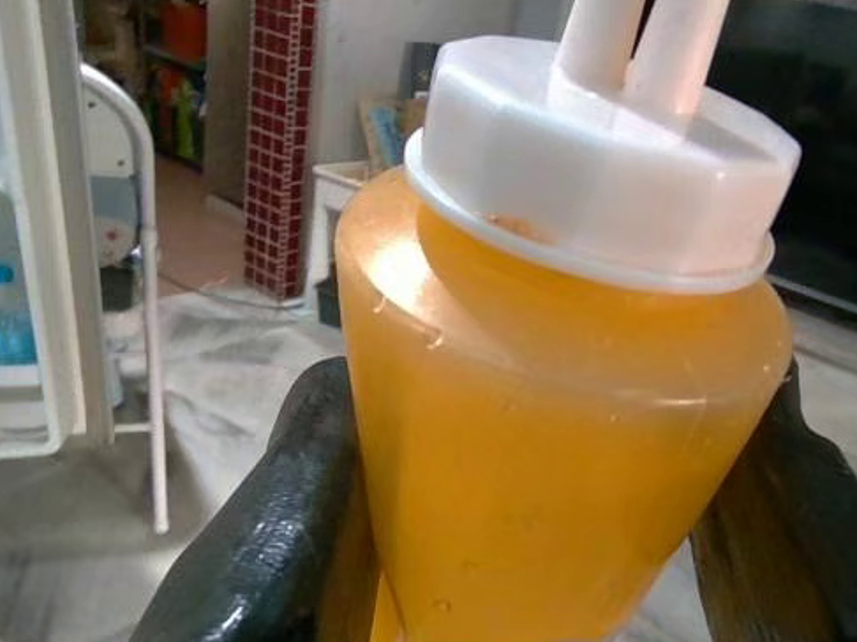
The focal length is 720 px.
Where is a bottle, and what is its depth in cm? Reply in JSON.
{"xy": [565, 320], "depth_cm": 6.0}
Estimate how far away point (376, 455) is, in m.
0.068
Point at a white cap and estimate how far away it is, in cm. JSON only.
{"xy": [644, 182], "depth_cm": 5.6}
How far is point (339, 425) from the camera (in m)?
0.073
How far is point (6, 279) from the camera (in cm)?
83.0
